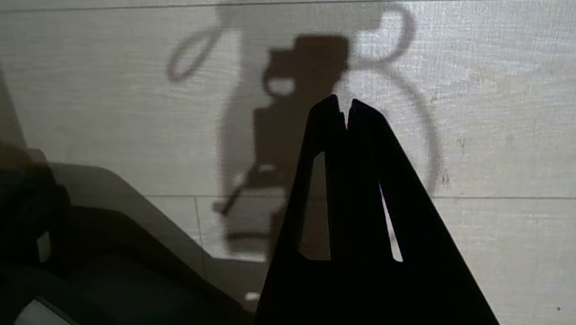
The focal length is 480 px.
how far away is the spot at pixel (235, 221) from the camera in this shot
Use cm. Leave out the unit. 52.2
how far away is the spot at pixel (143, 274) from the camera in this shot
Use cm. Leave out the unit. 51.2
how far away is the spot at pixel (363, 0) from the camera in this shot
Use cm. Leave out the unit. 40.4
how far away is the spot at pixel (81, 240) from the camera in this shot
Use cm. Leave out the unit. 55.3
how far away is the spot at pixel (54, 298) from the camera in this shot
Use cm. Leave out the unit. 34.3
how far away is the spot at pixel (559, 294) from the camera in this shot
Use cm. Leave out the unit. 51.9
